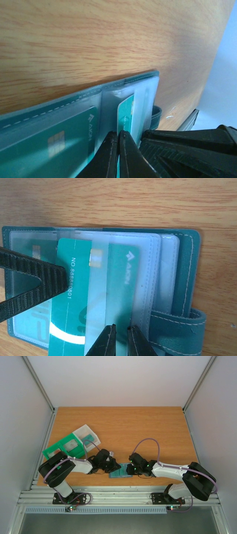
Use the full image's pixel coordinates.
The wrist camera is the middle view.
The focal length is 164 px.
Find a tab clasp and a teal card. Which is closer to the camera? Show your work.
Tab clasp: at (178, 333), depth ≈ 7.9 cm
Teal card: at (72, 315), depth ≈ 11.1 cm
Comparison: 7.9 < 11.1
Answer: tab clasp
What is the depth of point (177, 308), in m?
0.086
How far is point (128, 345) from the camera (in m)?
0.077
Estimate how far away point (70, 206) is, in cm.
11.8
